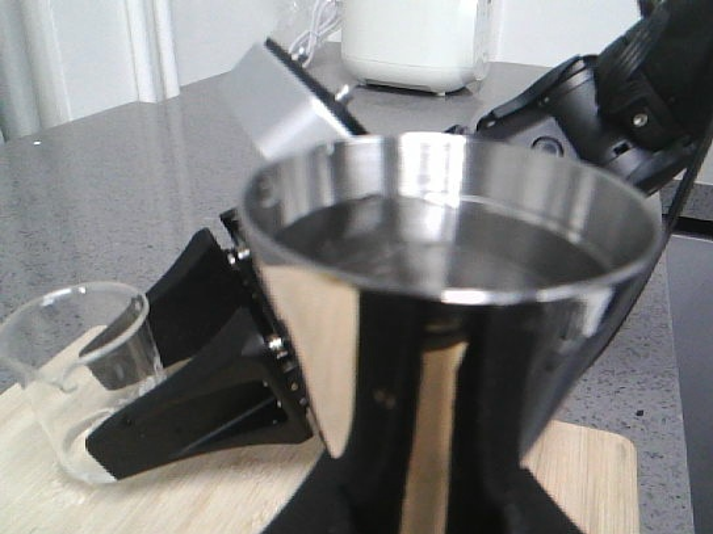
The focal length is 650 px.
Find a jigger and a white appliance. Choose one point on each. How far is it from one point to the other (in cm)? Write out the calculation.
Jigger: pixel (448, 276), depth ~ 10.5 cm
White appliance: pixel (415, 45), depth ~ 89.2 cm
Offset in the image plane ~ 33.2 cm
Depth offset = 89.2 - 10.5 = 78.7 cm
Straight-line distance = sqrt(offset in the image plane**2 + depth offset**2) = sqrt(33.2**2 + 78.7**2) = 85.4 cm
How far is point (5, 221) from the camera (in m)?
0.489
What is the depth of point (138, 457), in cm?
23.6
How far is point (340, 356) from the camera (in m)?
0.067
